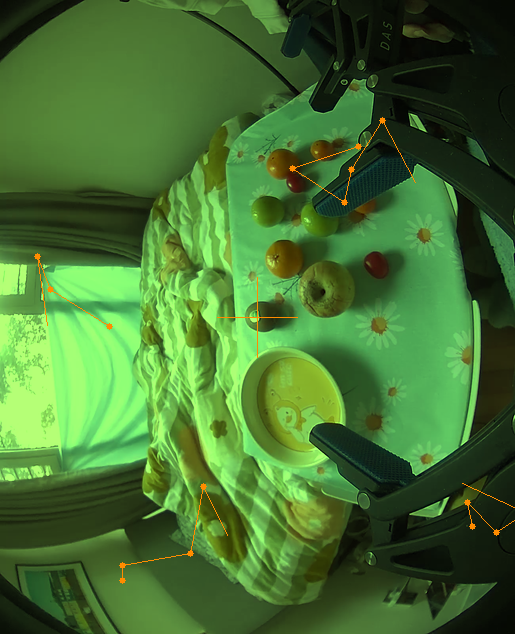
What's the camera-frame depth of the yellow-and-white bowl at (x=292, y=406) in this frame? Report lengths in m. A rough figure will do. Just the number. 0.37
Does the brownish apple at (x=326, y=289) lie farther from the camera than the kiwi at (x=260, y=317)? no
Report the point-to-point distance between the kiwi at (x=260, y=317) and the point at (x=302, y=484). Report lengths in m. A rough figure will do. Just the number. 0.52
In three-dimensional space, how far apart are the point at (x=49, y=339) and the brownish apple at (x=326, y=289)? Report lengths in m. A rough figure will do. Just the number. 1.54
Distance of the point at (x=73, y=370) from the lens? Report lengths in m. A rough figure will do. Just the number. 1.22
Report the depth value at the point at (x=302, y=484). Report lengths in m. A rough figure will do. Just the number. 0.56
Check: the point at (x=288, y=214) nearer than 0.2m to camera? no
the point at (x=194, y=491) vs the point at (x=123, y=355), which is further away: point at (x=123, y=355)
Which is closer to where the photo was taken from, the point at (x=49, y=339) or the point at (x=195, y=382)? point at (x=195, y=382)
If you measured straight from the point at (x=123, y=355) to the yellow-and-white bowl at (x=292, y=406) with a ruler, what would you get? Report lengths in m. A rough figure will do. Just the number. 1.38
